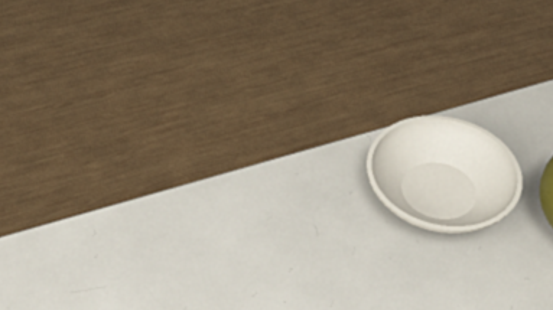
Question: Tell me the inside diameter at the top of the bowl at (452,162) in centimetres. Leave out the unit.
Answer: 8

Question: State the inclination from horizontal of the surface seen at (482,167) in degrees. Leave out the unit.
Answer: 35

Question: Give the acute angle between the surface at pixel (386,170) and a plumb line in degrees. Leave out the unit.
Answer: 53

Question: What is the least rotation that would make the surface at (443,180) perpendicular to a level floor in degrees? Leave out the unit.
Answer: 90

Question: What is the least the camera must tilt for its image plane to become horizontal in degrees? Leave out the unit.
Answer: 43

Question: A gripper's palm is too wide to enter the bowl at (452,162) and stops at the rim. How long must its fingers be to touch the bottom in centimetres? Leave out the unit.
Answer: 2

